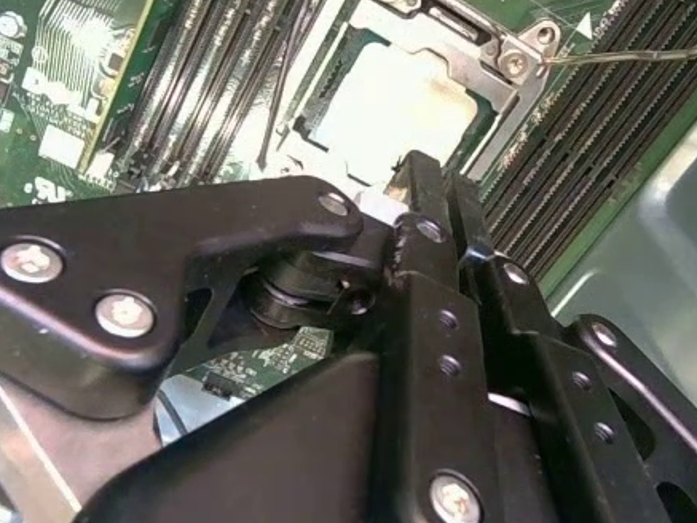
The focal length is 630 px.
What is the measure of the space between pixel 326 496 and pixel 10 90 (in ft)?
0.671

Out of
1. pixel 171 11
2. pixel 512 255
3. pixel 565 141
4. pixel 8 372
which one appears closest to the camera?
pixel 8 372

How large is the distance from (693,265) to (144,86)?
0.185 m

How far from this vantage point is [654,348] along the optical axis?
0.189 m

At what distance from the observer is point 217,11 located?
197 mm

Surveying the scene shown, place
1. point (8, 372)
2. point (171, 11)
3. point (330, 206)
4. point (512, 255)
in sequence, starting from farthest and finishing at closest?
point (512, 255), point (171, 11), point (330, 206), point (8, 372)

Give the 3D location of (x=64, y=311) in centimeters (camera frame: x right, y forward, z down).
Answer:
(-2.9, 6.6, 0.5)

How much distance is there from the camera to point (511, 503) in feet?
0.246

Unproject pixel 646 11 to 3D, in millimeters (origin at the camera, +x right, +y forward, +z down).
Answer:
(95, 191, -80)

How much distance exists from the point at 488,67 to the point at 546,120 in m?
0.029

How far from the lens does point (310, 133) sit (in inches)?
8.40

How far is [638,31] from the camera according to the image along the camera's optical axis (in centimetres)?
19.5

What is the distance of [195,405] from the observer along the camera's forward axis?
30.4cm

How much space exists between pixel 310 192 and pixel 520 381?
49mm

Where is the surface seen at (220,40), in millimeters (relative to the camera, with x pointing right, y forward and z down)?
(-41, 202, -71)

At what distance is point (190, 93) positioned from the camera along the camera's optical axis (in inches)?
8.30

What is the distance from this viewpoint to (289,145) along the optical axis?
216mm

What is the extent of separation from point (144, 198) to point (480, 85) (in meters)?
0.141

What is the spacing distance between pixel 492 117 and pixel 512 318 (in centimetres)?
11.7

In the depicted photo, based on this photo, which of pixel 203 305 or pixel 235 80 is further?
pixel 235 80

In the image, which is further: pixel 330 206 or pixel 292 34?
pixel 292 34

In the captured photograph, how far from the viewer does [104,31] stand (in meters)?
0.205

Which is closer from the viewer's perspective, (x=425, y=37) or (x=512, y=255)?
(x=425, y=37)
